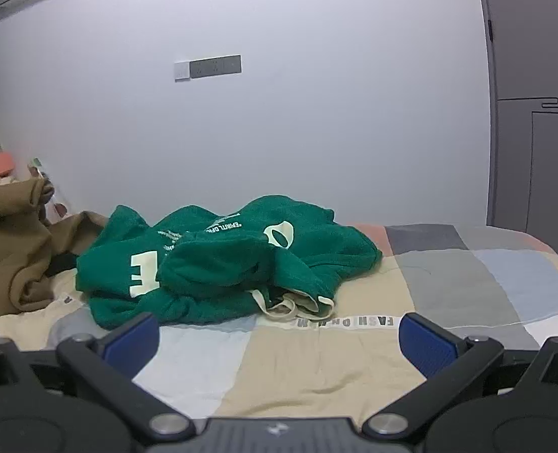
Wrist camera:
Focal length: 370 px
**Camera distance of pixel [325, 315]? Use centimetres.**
54.5

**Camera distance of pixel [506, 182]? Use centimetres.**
157.4

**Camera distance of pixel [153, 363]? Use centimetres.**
44.9

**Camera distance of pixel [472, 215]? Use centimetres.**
181.6

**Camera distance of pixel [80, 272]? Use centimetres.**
58.7

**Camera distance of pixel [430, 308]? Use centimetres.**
53.4

